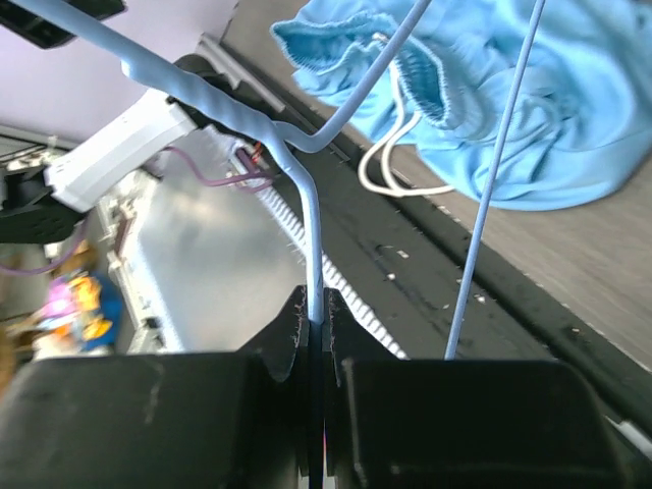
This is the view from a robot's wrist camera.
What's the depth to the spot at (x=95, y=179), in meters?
0.514 m or so.
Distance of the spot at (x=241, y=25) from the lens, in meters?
It's roughly 0.688 m from the lens.
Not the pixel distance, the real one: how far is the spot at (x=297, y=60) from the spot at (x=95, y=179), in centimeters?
Straight line: 30.3 cm.
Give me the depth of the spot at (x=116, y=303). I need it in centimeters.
About 318.2 cm.
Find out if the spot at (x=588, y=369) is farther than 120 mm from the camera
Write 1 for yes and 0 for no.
1
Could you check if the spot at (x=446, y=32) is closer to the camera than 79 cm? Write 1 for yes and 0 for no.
1
